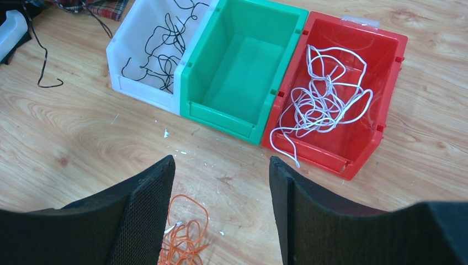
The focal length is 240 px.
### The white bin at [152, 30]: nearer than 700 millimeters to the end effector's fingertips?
Yes

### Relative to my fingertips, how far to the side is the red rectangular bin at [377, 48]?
Roughly 190 millimeters right for the red rectangular bin at [377, 48].

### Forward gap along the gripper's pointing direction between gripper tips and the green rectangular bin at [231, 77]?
Roughly 227 millimeters.

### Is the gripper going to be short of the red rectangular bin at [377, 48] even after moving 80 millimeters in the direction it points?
Yes

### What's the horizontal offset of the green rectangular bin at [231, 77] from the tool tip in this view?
My estimate is 5 millimeters right.

